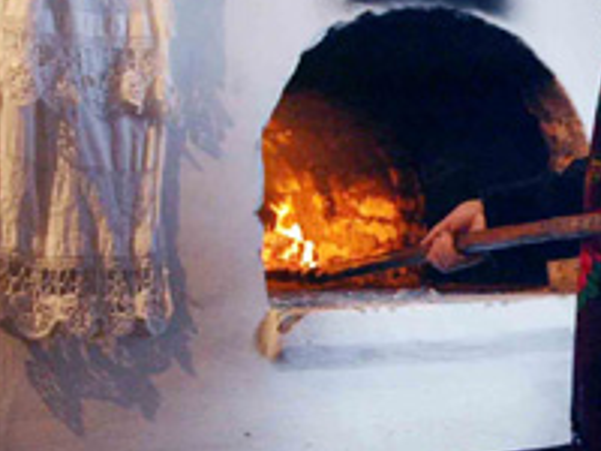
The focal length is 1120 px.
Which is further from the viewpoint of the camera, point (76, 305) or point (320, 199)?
point (320, 199)

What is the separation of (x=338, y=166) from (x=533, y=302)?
2.83 ft

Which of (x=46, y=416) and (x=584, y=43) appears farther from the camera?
(x=584, y=43)

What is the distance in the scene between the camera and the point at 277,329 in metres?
2.21

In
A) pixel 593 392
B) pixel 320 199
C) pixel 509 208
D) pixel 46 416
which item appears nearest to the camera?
pixel 593 392

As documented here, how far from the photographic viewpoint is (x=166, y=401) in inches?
86.4

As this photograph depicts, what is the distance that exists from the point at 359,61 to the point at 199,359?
1141 millimetres

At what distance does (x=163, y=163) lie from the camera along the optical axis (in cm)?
214

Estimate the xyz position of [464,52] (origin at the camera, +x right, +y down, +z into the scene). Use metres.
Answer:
(0.42, -0.44, 2.85)

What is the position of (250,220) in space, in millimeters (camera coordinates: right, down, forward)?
(-87, -9, 2245)

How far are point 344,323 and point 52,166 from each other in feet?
2.04

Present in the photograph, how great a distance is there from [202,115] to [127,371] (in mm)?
490

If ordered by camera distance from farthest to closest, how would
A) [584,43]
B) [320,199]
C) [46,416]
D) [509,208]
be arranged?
[320,199] > [584,43] > [46,416] > [509,208]

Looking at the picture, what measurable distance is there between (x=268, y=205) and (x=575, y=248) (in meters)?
1.41

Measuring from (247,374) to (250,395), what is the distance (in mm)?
42

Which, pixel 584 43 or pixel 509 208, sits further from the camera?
pixel 584 43

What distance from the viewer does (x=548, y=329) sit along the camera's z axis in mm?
2482

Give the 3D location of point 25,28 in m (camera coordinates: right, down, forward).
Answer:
(-0.43, -0.32, 1.96)

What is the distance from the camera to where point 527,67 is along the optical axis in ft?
8.74

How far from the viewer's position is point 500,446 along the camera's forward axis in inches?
96.3

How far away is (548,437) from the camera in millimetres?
2501

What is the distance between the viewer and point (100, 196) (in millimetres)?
2050

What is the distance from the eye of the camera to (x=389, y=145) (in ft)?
10.4
